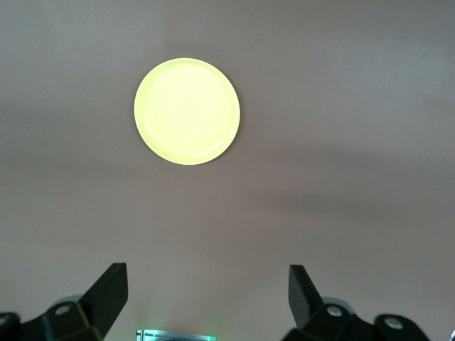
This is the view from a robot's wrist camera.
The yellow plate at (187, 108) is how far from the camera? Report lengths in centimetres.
About 49.5 centimetres.
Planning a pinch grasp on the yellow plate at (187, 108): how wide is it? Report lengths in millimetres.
I'd say 185 millimetres.
